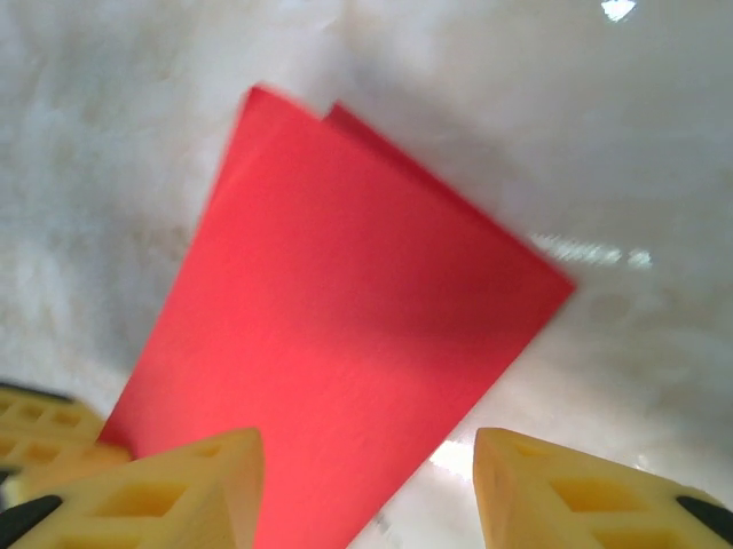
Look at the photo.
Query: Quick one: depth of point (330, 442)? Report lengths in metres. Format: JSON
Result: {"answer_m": 0.147}
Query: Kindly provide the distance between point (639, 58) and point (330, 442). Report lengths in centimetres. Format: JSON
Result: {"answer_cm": 13.3}
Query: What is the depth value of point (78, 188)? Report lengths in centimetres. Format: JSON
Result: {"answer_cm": 24.9}
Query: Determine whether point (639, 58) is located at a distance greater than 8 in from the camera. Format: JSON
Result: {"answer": false}
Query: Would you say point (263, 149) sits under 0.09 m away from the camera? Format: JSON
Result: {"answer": false}
